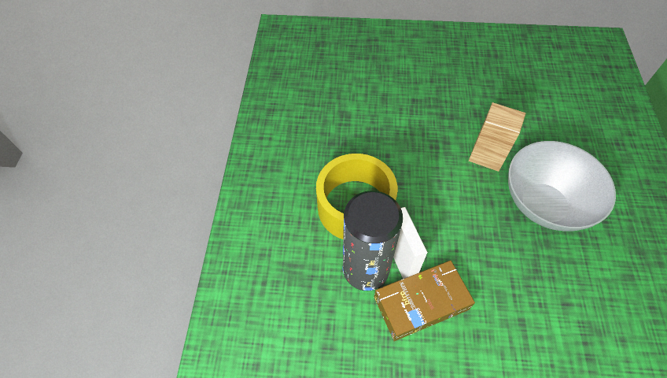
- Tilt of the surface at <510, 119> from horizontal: 0 deg
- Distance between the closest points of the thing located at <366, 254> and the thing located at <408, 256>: 0.9 cm
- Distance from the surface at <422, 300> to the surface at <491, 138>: 21.3 cm
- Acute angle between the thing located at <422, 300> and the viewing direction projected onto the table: 69 deg
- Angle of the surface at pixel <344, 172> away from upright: 0 deg
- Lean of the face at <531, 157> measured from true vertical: 29 deg
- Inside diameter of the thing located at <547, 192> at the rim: 11.4 cm
